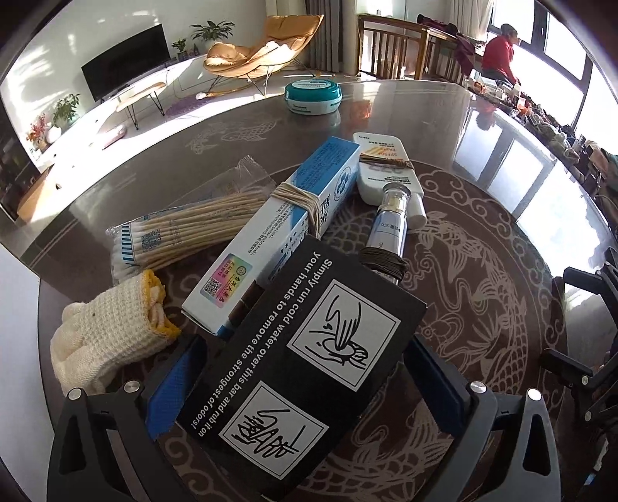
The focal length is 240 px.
Estimate the camera's range to the silver bottle near [386, 232].

approx. 135 mm

From pixel [386, 288], how far is the silver bottle near [386, 232]?

approx. 53 mm

How much distance separates the camera from pixel [386, 288]?

approx. 93 mm

the depth at the black box near [305, 371]?

approx. 85 mm

Work out how far pixel [175, 235] is from the camera's viewpoint.

approx. 147 mm

